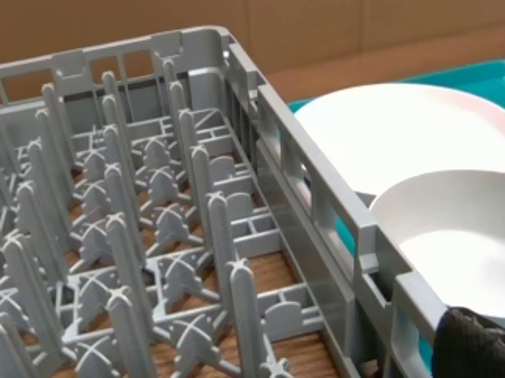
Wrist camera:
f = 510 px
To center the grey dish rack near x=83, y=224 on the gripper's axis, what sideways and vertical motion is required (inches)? left 3.3 and down 5.9
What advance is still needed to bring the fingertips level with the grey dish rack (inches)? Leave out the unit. 9.8
